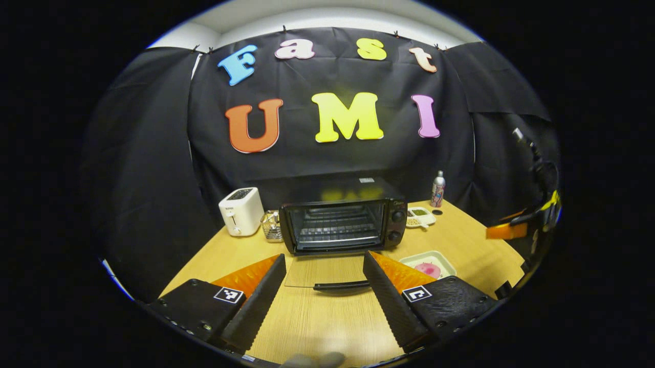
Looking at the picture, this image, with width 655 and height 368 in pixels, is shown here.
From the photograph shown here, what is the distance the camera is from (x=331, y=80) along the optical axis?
25.80 inches

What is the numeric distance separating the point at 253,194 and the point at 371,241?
0.467 metres

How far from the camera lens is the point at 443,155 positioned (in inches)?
29.08

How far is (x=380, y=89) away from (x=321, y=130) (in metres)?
0.422

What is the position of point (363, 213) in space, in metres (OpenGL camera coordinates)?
(0.124, -0.101, -0.538)

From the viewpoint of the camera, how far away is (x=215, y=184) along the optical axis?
2.406 feet

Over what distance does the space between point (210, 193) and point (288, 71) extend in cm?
84.7

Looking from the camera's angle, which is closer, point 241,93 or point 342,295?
point 342,295

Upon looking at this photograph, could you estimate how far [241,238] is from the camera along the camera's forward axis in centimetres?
51.1

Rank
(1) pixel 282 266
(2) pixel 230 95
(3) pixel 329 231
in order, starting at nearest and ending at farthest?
(1) pixel 282 266
(3) pixel 329 231
(2) pixel 230 95

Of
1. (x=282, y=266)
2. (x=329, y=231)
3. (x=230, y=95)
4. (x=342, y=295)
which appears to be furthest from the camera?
(x=230, y=95)

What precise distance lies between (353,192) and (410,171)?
1.653 feet

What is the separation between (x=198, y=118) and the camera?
0.584 meters

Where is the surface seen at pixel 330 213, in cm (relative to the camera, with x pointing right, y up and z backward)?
(1.3, -10.3, -56.9)

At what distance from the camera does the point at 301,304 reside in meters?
0.260

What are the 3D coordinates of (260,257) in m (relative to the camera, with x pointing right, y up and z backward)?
(-0.196, -0.237, -0.417)

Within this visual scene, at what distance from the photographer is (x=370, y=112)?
715 mm

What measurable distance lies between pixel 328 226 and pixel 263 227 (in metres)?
0.215

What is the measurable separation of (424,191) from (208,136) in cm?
121.0

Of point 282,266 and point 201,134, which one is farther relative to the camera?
point 201,134

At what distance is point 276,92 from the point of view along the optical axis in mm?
652

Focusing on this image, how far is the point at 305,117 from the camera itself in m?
0.705

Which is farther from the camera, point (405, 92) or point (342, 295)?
point (405, 92)
